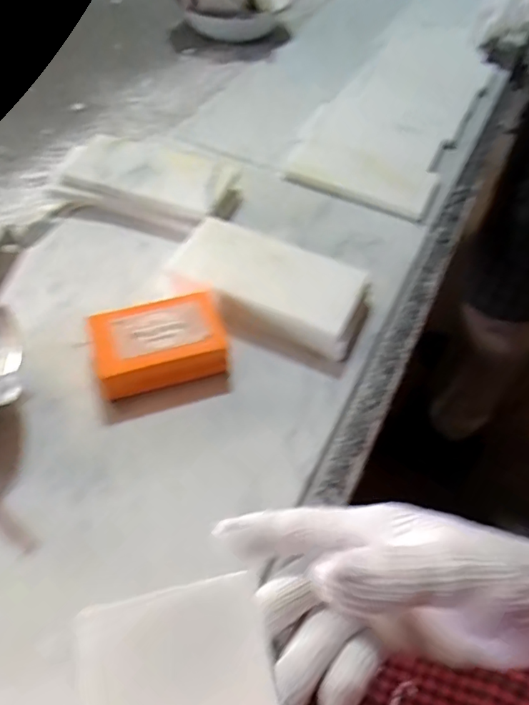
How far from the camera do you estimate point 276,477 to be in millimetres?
354

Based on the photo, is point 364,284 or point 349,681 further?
point 364,284

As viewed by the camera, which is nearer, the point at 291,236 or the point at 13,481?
the point at 13,481

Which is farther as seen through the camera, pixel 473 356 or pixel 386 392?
pixel 473 356

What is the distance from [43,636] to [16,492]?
0.086 metres

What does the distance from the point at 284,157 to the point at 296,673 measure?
0.508 meters

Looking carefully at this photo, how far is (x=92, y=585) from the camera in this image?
30.6cm

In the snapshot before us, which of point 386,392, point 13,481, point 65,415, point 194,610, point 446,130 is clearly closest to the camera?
point 194,610

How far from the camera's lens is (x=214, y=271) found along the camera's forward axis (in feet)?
1.397

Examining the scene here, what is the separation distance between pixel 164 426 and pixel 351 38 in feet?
2.486

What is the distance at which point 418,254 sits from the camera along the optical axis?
51.4 centimetres

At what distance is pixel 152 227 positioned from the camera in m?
0.511

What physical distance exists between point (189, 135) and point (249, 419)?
1.311 ft

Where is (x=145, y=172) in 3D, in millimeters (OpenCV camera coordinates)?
(-112, -169, 506)

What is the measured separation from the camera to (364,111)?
65.5 cm

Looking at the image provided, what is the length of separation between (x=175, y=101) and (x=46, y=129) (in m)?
0.163

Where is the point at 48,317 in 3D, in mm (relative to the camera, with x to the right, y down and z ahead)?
(-175, -28, 435)

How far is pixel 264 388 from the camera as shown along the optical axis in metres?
0.395

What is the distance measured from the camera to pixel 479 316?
3.236 feet

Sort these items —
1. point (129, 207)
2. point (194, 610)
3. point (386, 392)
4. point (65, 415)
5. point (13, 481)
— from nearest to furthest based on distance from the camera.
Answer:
point (194, 610)
point (13, 481)
point (65, 415)
point (386, 392)
point (129, 207)

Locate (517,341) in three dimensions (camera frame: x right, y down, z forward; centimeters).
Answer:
(46.9, -2.1, 99.6)

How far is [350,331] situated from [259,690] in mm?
260

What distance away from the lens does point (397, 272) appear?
0.497 m
